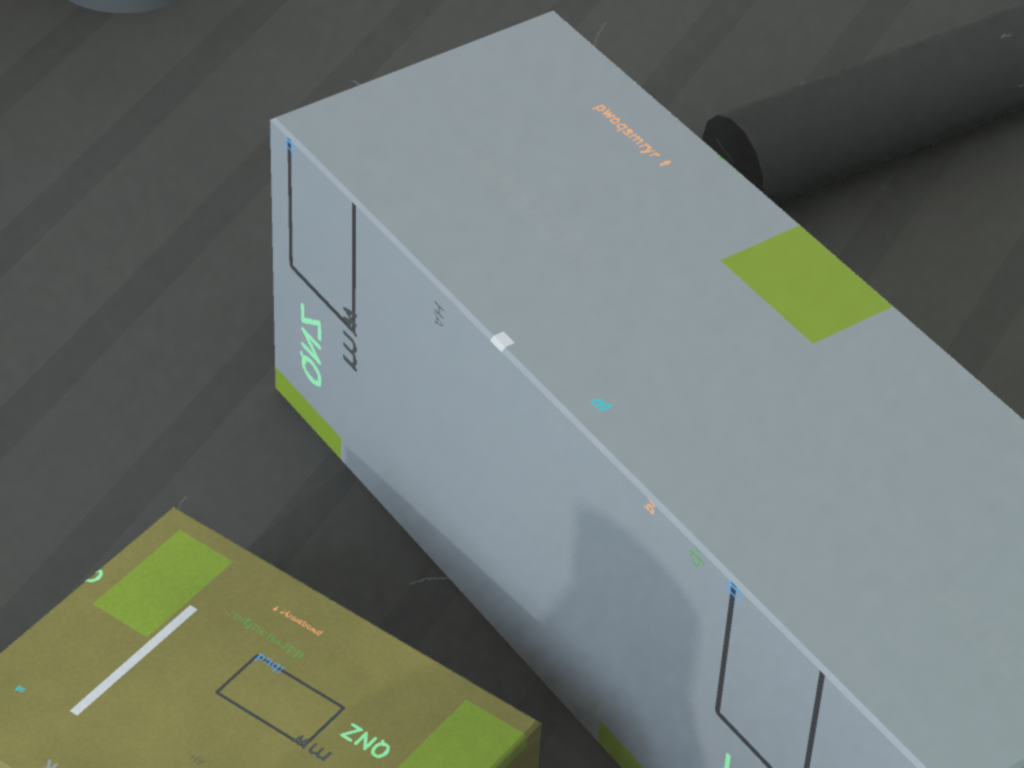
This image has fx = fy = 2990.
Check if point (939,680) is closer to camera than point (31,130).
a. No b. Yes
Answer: b
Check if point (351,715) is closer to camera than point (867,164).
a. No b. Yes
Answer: b
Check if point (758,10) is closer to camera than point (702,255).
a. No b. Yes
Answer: a
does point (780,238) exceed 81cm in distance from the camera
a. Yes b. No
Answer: b
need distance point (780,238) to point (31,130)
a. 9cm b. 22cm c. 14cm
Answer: b
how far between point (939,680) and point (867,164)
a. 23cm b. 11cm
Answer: a
